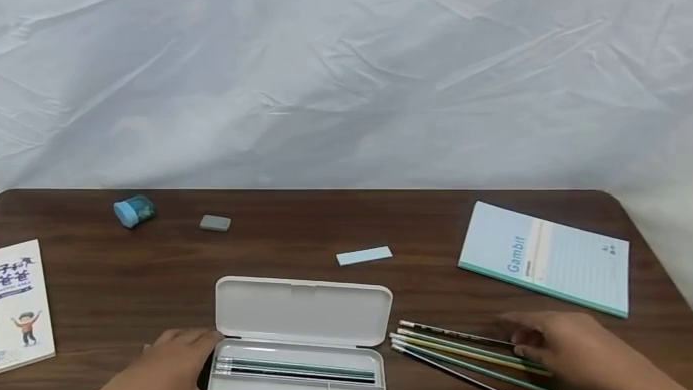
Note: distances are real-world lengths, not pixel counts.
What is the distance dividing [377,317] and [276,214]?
25.9 centimetres

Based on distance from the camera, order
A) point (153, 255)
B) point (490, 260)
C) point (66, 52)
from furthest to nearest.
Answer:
point (490, 260) → point (153, 255) → point (66, 52)

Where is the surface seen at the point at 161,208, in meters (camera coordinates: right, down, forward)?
(-0.290, 0.021, 0.695)

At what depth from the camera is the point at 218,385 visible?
50.3 centimetres

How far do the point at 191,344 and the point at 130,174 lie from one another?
36.4 centimetres

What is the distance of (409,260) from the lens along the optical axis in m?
0.684

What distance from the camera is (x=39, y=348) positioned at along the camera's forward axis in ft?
1.622

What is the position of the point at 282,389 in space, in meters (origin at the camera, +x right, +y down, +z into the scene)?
(-0.071, 0.249, 0.511)

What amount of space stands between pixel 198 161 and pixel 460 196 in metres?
0.414

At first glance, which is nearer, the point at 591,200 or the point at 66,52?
the point at 66,52

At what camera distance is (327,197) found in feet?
2.481

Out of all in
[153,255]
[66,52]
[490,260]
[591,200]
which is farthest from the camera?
[591,200]

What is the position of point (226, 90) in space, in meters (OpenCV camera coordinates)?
(-0.152, -0.148, 0.587)

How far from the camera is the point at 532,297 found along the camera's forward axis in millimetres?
670

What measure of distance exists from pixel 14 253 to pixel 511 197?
76.5 centimetres

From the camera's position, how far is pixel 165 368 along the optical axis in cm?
40.9

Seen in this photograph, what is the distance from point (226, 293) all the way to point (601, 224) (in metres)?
0.576

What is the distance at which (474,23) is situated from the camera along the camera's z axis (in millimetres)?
541

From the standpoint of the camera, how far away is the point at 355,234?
2.341 feet

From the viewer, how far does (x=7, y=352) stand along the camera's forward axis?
1.574 feet

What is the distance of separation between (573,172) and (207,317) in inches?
22.77

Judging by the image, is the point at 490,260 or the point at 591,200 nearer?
the point at 490,260
